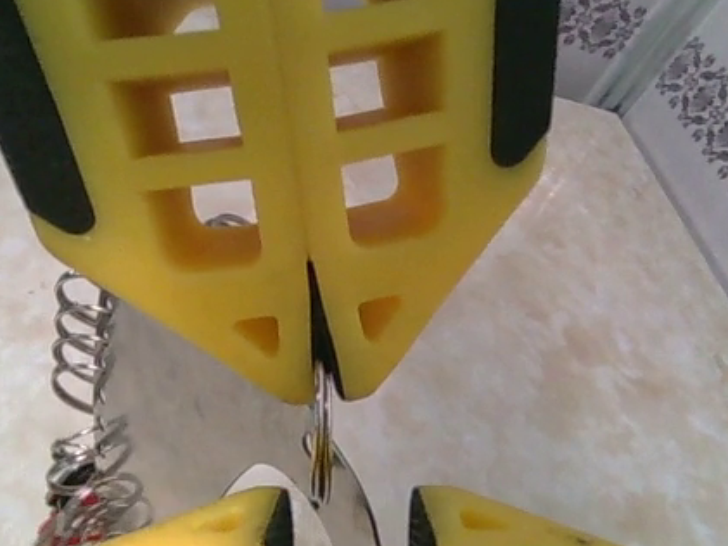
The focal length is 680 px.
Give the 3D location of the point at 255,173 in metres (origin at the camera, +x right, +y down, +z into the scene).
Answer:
(-0.011, -0.010, 0.066)

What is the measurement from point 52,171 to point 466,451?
369mm

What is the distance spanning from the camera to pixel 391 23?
0.197ft

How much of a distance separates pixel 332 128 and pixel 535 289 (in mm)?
481

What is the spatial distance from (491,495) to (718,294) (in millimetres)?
359

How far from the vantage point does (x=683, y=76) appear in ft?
2.525

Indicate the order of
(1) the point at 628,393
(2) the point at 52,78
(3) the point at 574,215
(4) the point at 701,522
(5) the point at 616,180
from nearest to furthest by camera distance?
(2) the point at 52,78 < (4) the point at 701,522 < (1) the point at 628,393 < (3) the point at 574,215 < (5) the point at 616,180

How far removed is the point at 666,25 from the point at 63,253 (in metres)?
0.849

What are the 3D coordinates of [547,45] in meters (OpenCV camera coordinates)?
(0.017, -0.021, 0.064)

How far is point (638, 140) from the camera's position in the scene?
80.1cm

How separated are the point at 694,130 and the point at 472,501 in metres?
0.769

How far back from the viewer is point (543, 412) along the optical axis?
44.7 cm

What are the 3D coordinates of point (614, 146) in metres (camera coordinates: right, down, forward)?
(0.273, -0.139, 0.744)

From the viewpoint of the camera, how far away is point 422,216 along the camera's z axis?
0.075 meters

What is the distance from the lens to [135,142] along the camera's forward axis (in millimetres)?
64

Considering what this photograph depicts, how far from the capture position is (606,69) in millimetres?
831

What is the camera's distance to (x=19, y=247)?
37.1cm

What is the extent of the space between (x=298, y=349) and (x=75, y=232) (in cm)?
2.7

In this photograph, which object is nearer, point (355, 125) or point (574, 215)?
point (355, 125)

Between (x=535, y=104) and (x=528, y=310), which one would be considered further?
(x=528, y=310)

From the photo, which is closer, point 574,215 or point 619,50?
point 574,215

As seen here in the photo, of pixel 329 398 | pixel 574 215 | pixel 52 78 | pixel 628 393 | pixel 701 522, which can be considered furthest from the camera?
pixel 574 215

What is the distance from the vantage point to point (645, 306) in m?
0.567
